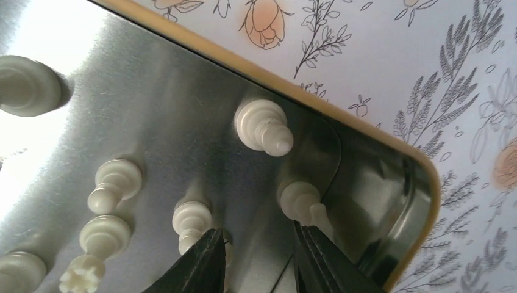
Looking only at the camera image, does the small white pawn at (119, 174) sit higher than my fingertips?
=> Yes.
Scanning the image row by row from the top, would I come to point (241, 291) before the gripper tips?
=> No.
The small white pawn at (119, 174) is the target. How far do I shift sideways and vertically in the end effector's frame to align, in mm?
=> Left by 53 millimetres, up by 23 millimetres.
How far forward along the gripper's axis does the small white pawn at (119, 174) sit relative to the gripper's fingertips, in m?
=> Approximately 0.009 metres.
